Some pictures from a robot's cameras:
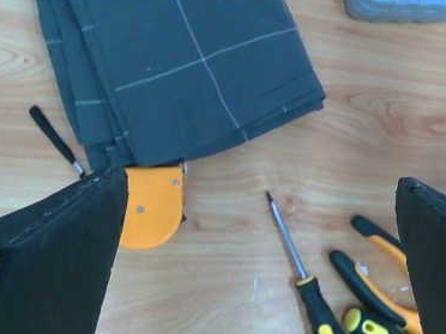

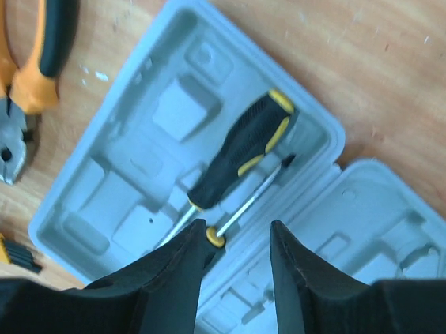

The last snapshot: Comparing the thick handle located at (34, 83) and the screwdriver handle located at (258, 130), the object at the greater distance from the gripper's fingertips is the thick handle.
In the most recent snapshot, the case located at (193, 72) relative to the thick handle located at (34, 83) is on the right.
